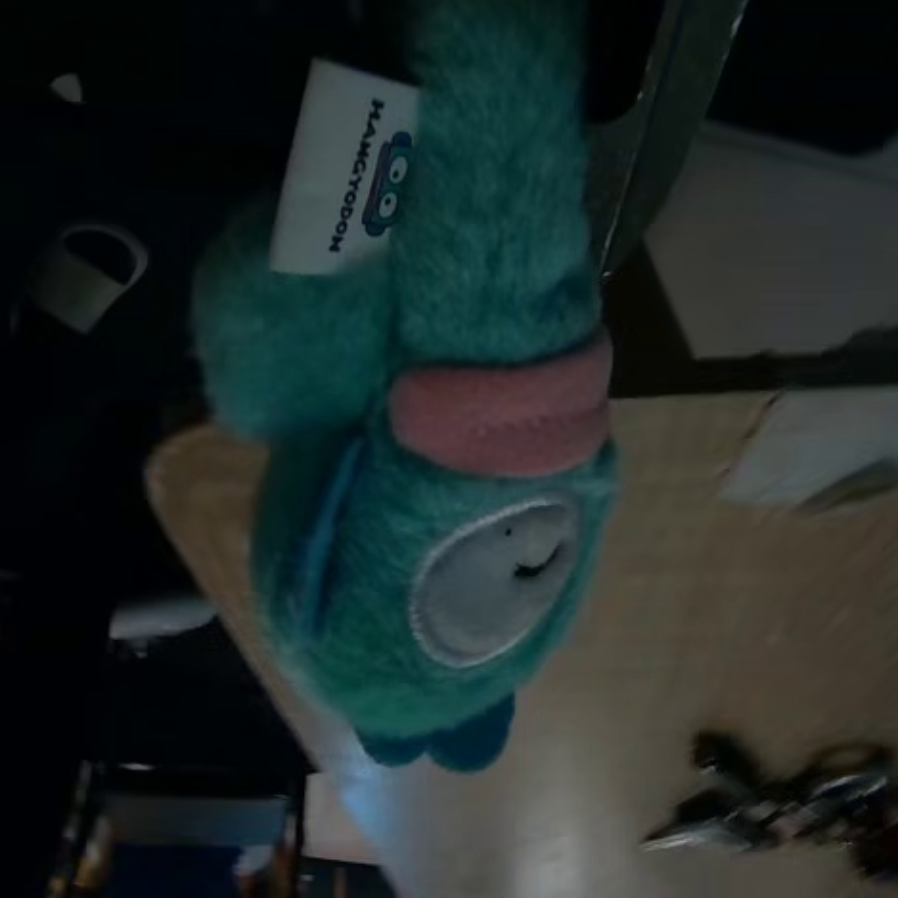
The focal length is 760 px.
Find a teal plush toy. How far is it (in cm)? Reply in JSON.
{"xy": [420, 385], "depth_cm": 7.8}
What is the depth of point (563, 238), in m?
0.069
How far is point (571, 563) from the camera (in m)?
0.098
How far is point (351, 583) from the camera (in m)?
0.089
